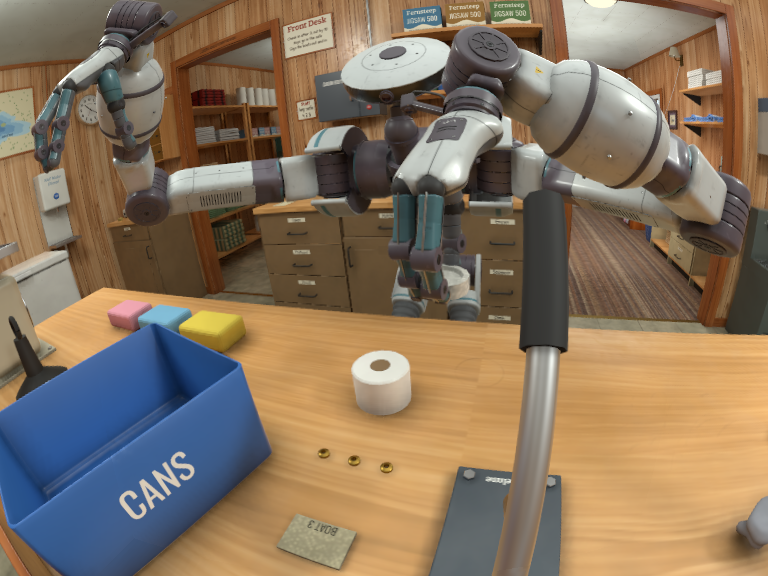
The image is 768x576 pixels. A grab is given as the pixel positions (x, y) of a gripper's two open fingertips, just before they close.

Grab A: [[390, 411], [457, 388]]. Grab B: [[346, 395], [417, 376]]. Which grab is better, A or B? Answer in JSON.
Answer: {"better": "B", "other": "slips"}

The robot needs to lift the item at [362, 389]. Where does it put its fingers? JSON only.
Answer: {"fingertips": [[345, 390], [418, 382]]}

